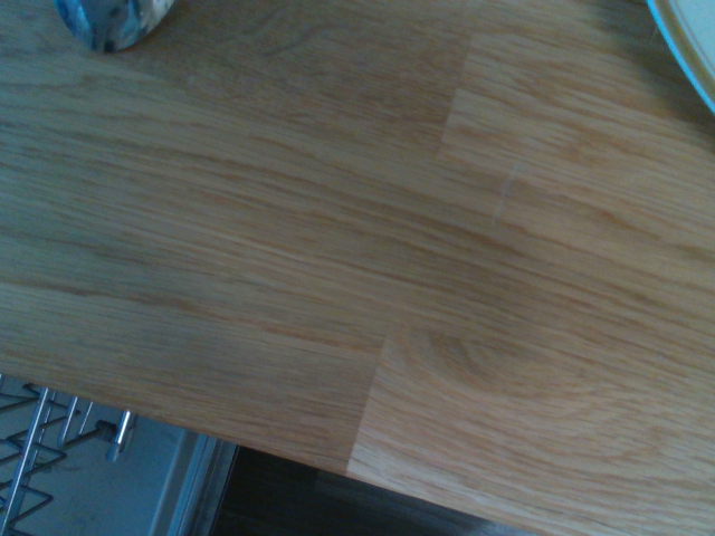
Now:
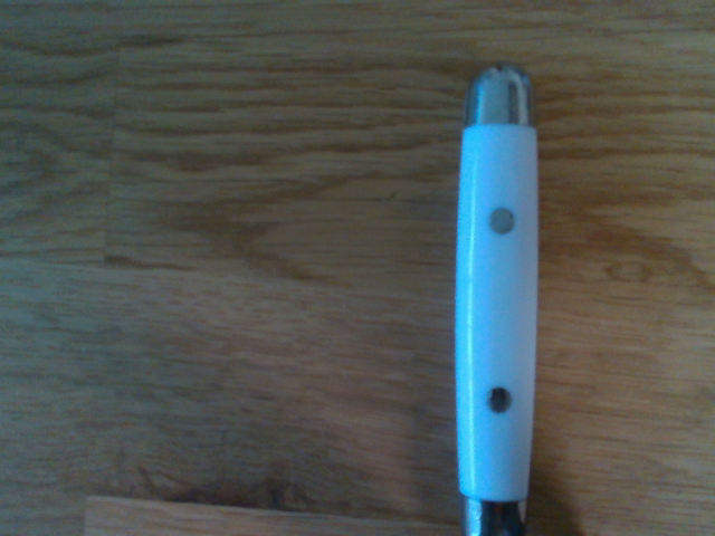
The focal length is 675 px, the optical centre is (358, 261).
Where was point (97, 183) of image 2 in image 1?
out of view
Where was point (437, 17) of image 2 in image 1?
out of view
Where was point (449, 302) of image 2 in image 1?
out of view
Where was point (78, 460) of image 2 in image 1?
out of view
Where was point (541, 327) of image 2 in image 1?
out of view
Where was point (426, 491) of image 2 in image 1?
out of view
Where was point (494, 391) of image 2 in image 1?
out of view
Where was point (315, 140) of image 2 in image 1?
out of view
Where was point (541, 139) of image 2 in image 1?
out of view
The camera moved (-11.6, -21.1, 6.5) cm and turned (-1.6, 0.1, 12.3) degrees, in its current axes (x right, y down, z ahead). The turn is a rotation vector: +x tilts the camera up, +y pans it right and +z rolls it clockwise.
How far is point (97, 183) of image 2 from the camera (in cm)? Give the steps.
Match in image 1: out of view, so can't triangulate
Depth by eye ≈ 15.2 cm
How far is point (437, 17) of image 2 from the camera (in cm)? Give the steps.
Match in image 1: out of view, so can't triangulate
Depth by eye ≈ 15.1 cm
